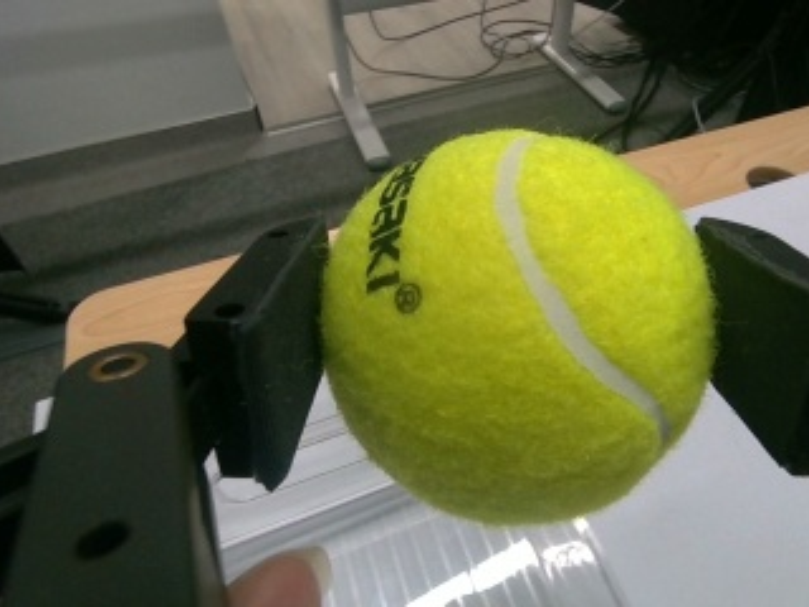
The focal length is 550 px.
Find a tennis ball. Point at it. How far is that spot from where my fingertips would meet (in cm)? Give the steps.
Where the fingertips would meet: pixel (499, 280), depth ≈ 10.8 cm
Tennis ball: pixel (517, 299), depth ≈ 6.3 cm
Ahead = object depth - fingertip depth = 6.3 - 10.8 = -4.5 cm
Right of the fingertips ≈ 0.0 cm
Down from the fingertips ≈ 0.4 cm
Distance = √(ahead² + right² + down²) = √((-4.5)² + 0.0² + 0.4²) = 4.5 cm
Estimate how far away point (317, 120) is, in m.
1.766
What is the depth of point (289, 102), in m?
1.836
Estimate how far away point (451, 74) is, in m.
1.996
